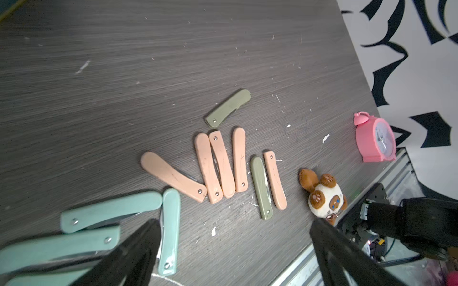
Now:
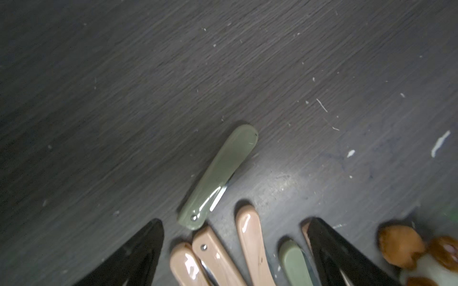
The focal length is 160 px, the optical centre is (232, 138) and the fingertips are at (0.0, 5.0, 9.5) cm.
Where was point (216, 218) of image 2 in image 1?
[221, 130]
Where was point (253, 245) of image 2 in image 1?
[239, 148]
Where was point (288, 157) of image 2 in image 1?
[261, 115]
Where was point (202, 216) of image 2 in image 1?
[218, 122]
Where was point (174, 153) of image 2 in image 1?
[210, 89]
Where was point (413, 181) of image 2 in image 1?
[315, 151]
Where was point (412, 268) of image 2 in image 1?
[313, 190]
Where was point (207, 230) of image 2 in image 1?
[218, 130]
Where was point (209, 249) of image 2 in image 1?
[218, 141]
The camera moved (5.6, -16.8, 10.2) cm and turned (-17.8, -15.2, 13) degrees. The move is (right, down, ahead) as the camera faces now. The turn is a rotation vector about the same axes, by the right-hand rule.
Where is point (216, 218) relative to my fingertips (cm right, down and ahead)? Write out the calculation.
In image 1: (221, 130)
Lens distortion: small
With the camera's turn undone = (221, 130) rotated by (17.8, 15.2, -13) degrees = (257, 75)
Parallax in y = 75 − 218 = -143 px
Pixels from centre = 75 − 138 = -63 px
Depth = (focal length × move down − pixels from centre × move ahead) ÷ parallax = (160 × (-16.8) − (-63) × 10.2) ÷ (-143) = (-2688 − (-642.6)) ÷ (-143) = -2045.4 ÷ (-143) = 14.3 cm
Right of the camera ≈ -1.5 cm
Down from the camera ≈ 6.7 cm
Offset = (right, down, depth) − fingertips = (-1.5, 6.7, 14.3) − (0.0, 5.0, 9.5) = (-1.5, 1.7, 4.8) cm
If I closed now, would that point be between the fingertips? no
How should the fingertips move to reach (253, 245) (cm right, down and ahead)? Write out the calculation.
In image 1: (239, 148)
Lens distortion: small
With the camera's turn undone = (239, 148) rotated by (17.8, 15.2, -13) degrees = (280, 90)
Parallax in y = 90 − 245 = -155 px
Pixels from centre = 90 − 138 = -48 px
Depth = (focal length × move down − pixels from centre × move ahead) ÷ parallax = (160 × (-16.8) − (-48) × 10.2) ÷ (-155) = (-2688 − (-489.6)) ÷ (-155) = -2198.4 ÷ (-155) = 14.2 cm
Right of the camera ≈ 1.8 cm
Down from the camera ≈ 8.9 cm
Offset = (right, down, depth) − fingertips = (1.8, 8.9, 14.2) − (0.0, 5.0, 9.5) = (1.8, 3.9, 4.7) cm
If I closed now, would that point be between the fingertips? no
